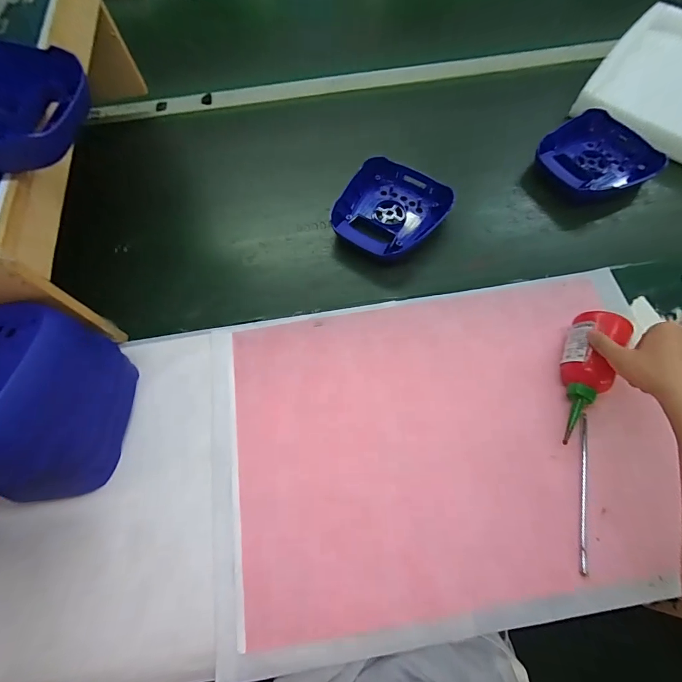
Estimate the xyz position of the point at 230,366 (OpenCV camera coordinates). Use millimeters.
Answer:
(-154, 35, 499)

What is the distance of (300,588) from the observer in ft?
1.327

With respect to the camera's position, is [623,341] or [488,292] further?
[488,292]

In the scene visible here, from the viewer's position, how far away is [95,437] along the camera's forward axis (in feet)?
1.338

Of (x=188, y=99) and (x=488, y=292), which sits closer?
(x=488, y=292)

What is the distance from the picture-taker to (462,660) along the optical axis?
43.8 cm

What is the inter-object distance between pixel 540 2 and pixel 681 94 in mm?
794

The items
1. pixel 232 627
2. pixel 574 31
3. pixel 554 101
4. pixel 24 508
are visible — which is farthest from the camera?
pixel 574 31

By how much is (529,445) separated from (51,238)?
0.608 meters

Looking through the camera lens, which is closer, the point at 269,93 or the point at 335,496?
the point at 335,496

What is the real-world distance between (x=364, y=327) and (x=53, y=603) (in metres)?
0.479

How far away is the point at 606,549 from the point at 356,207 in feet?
1.878

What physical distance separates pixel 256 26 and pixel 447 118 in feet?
2.655

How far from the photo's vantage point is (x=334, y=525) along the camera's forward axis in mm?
435

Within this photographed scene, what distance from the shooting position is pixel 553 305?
524 mm

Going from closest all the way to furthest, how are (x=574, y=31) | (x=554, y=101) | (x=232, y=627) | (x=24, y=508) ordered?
(x=232, y=627) → (x=24, y=508) → (x=554, y=101) → (x=574, y=31)

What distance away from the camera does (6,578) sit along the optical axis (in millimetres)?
404

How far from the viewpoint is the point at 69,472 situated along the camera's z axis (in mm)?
386

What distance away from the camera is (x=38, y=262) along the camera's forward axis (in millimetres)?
379

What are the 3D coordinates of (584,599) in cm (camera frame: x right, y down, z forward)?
(25.7, 27.3, 38.0)

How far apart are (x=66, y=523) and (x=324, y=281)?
45.7cm

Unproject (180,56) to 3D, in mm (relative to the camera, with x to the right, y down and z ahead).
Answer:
(-513, -913, 1154)

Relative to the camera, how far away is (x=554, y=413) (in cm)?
45.0
